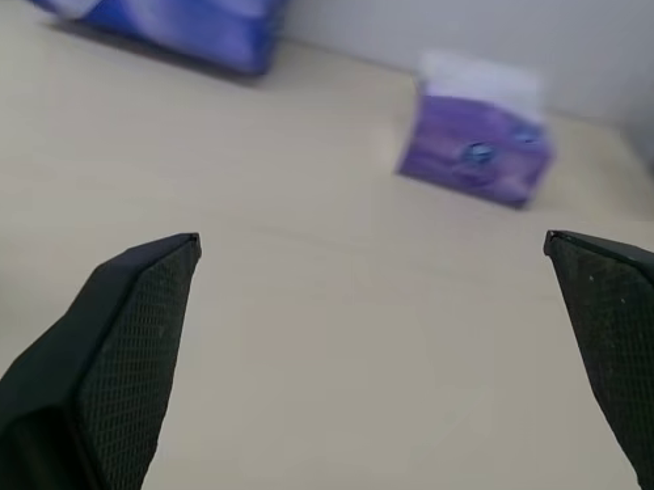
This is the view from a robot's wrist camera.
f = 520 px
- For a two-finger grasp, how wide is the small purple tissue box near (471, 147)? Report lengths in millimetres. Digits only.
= 82
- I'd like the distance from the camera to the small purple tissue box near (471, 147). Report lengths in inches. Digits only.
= 16.9
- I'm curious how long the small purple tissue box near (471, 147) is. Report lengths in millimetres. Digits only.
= 119
